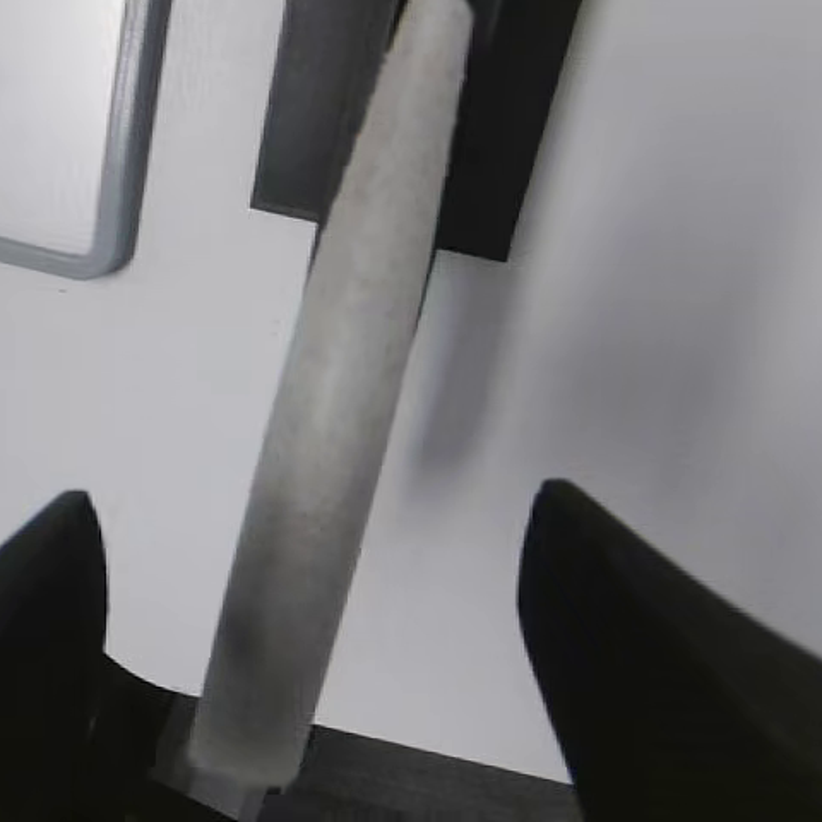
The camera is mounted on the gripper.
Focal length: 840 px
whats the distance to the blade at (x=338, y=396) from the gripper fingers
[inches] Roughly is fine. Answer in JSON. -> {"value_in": 1}
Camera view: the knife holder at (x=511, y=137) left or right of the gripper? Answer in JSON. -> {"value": "right"}
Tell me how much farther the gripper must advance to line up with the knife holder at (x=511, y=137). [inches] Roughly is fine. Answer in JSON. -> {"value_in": 6}
